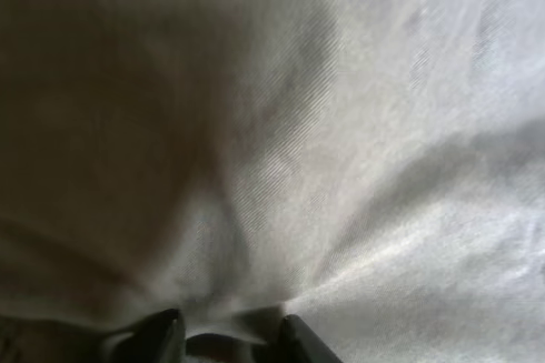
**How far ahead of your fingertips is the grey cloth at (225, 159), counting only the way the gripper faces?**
around 0.7 cm

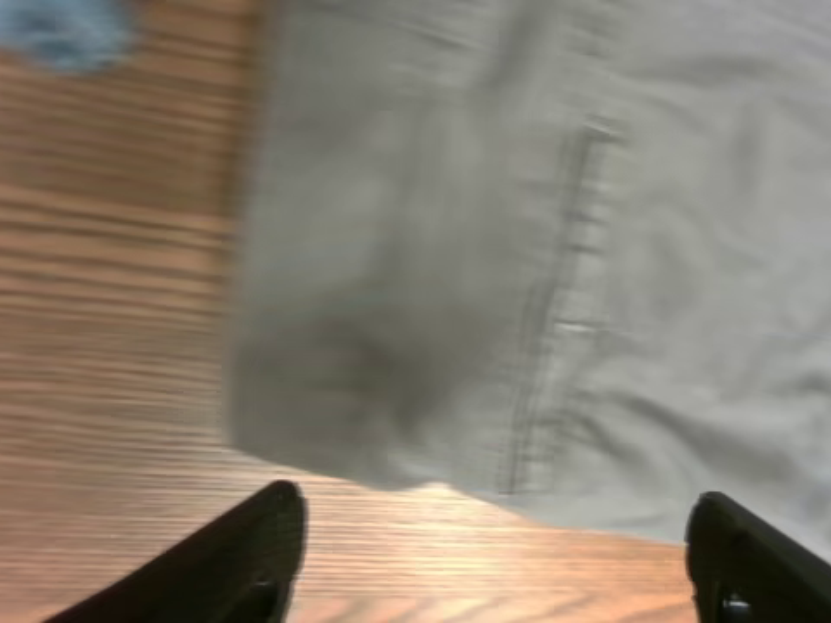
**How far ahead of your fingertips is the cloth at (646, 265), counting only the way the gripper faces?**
around 13.4 cm

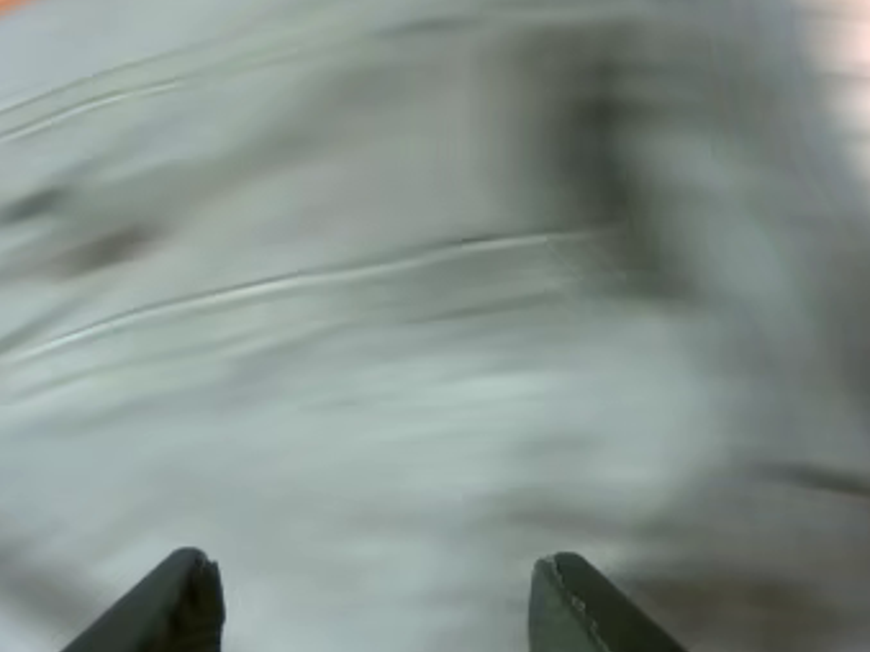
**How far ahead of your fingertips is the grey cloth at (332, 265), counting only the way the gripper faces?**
around 10.7 cm

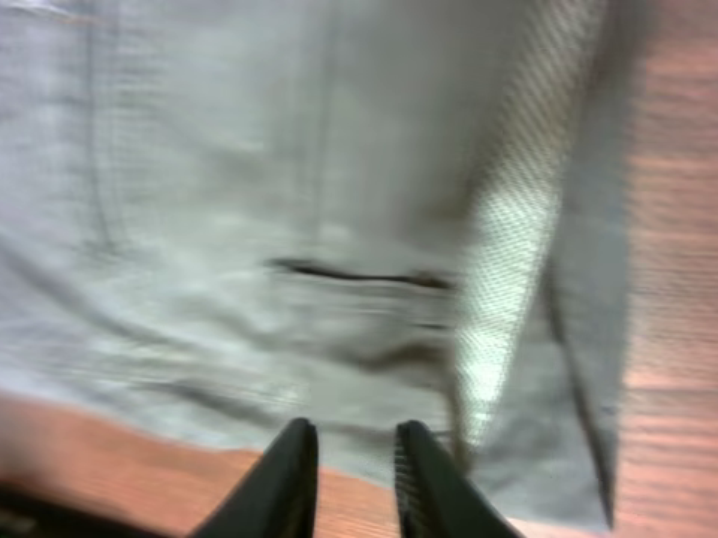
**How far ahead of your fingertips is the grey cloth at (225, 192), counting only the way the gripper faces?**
around 9.4 cm

